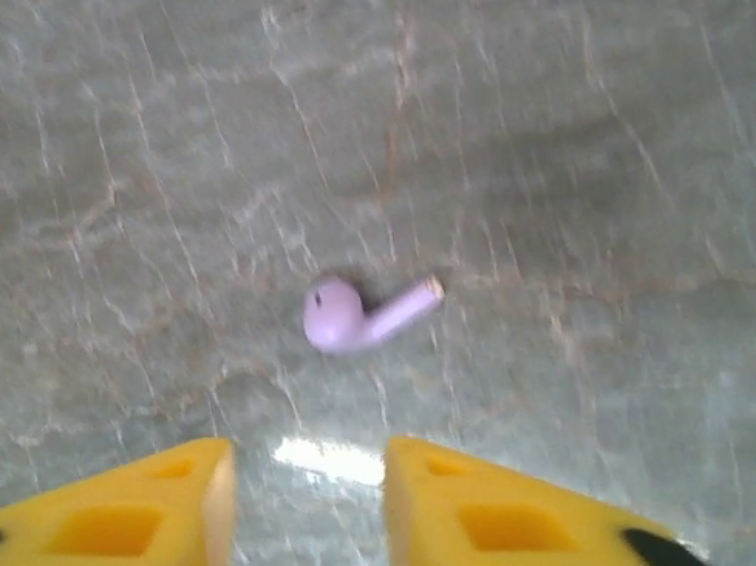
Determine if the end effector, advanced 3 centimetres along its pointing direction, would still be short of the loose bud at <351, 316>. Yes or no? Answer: yes
